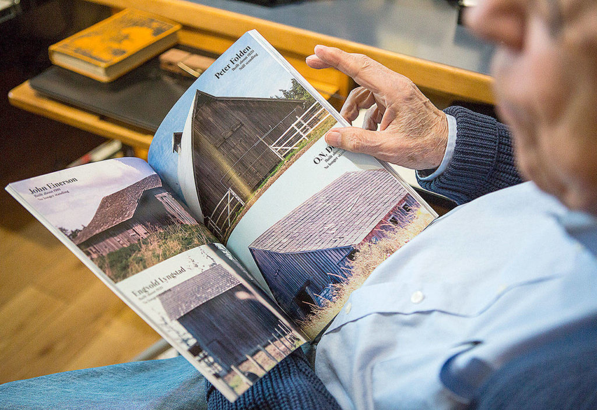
Operator: How much length does the yellow book cover have?
1) 0.21 m 2) 0.37 m 3) 0.66 m
Robot: 1
Operator: Please tell me the depth of the yellow book cover as seen from the camera.
1) 2.42 m 2) 1.52 m 3) 0.95 m 4) 0.60 m
Robot: 3
